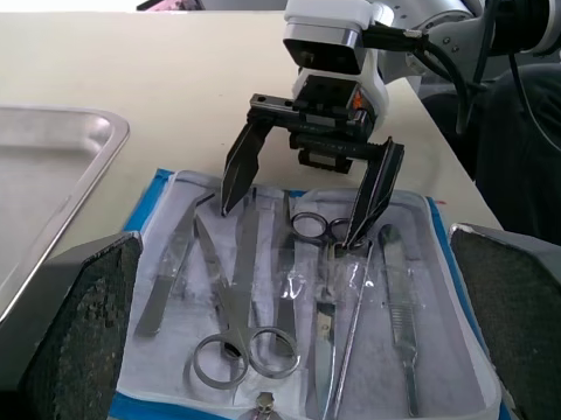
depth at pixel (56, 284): 6.6cm.
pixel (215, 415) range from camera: 17.5cm.
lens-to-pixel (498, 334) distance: 8.7cm.
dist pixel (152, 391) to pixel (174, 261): 7.3cm.
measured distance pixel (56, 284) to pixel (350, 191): 24.6cm.
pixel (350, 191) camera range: 29.8cm.
